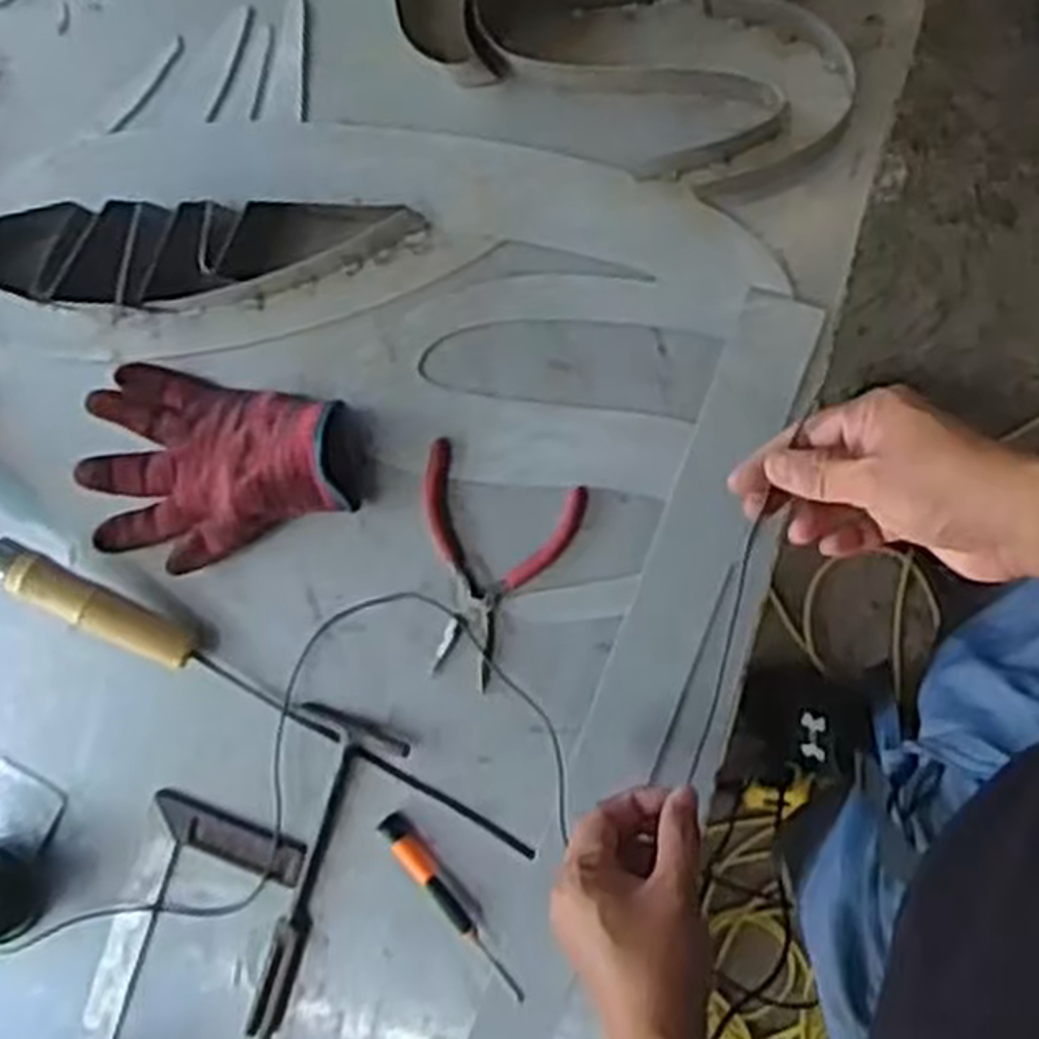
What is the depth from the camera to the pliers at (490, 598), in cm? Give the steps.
Edges: (440, 438), (485, 690)
True size parallel to the image plane ≈ 16.6 cm
Size in pixels = √((485 − 440)² + (690 − 438)²) = 256 px
Focal length ≈ 1250 px
Depth = focal length × true size ÷ size in pixels = 1250 × 16.6 ÷ 256 = 81.1 cm
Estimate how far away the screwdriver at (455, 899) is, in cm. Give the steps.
Edges: (385, 818), (524, 996)
True size parallel to the image plane ≈ 14.8 cm
Size in pixels = √((524 − 385)² + (996 − 818)²) = 226 px
Depth = focal length × true size ÷ size in pixels = 1250 × 14.8 ÷ 226 = 81.9 cm
